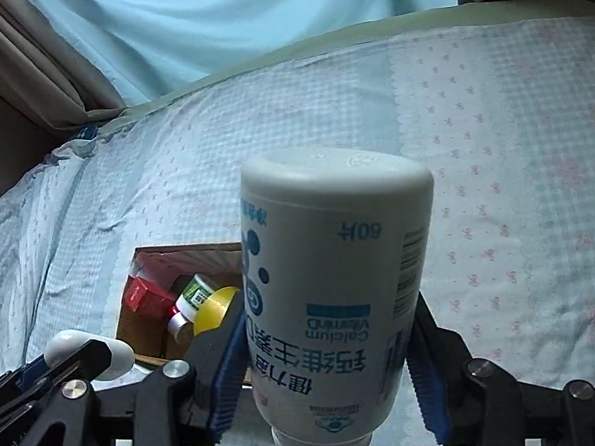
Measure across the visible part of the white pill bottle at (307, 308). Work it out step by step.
Physical size ≈ 4.3 cm
Edges: (245, 307), (413, 310)
Size in the image = √((413 − 245)² + (310 − 307)²) = 168 px
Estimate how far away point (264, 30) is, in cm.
93.9
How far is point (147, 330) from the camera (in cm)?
48.4
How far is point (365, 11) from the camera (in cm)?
86.4
